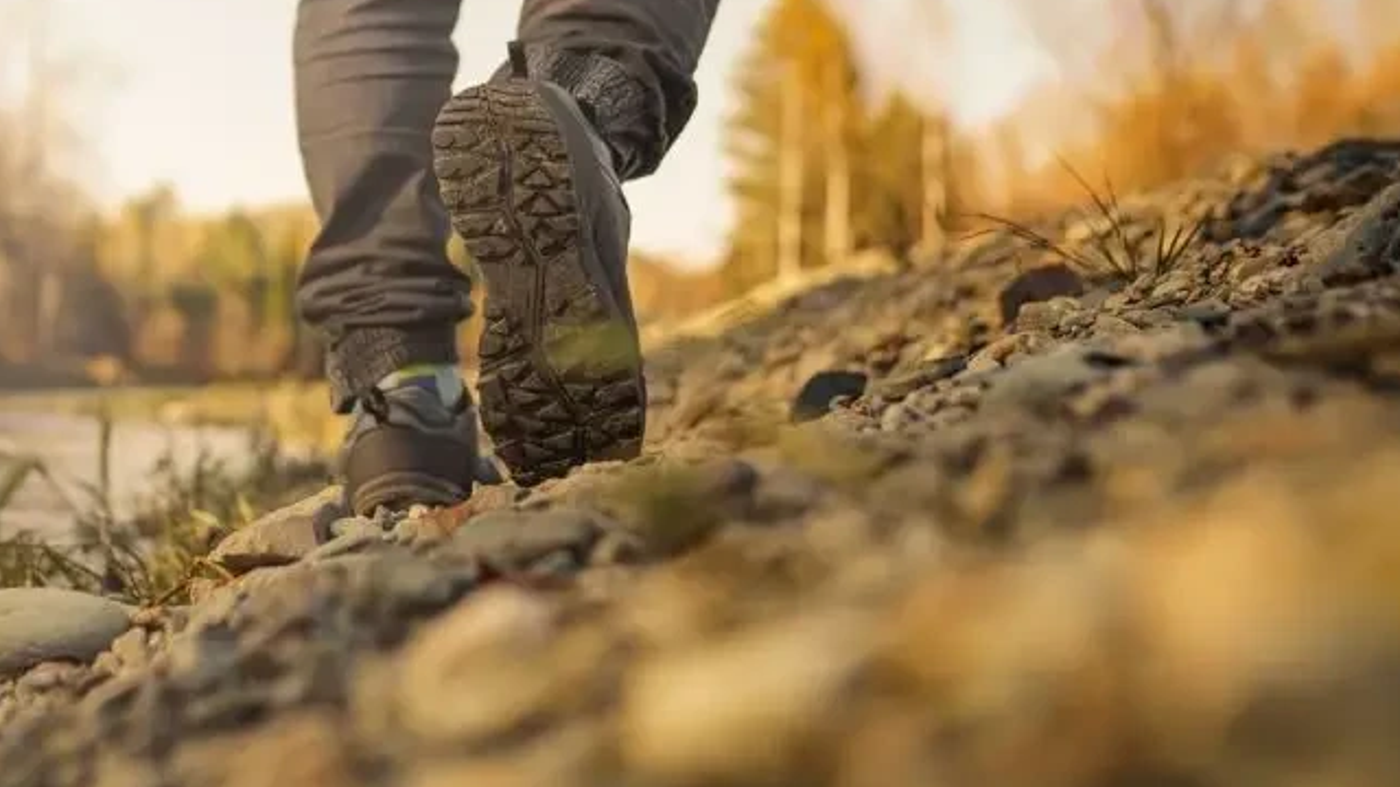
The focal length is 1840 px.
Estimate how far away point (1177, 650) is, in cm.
60.1
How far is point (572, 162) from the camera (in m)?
1.149
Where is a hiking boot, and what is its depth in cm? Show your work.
Position in the image: (543, 274)
Opposite edges: (508, 81), (582, 462)
Size in the image = sqrt((582 - 508)^2 + (462 - 81)^2) = 388 px
True size: about 24.5 cm
Distance = focal length * true size / size in the image = 1840 * 24.5 / 388 = 116.2 cm
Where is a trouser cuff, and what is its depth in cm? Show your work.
Position in the image: (383, 357)
Opposite edges: (329, 372), (453, 335)
Size in the image = sqrt((453 - 329)^2 + (372 - 335)^2) = 129 px
True size: about 9.9 cm
Distance = focal length * true size / size in the image = 1840 * 9.9 / 129 = 141.2 cm
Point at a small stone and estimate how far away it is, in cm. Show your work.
Position in the image: (740, 698)
Opposite edges: (624, 748), (869, 643)
Size in the image = sqrt((869 - 624)^2 + (748 - 643)^2) = 267 px
True size: about 9.2 cm
Distance = focal length * true size / size in the image = 1840 * 9.2 / 267 = 63.4 cm
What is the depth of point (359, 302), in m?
1.399
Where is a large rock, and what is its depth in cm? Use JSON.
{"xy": [14, 632], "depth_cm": 110.4}
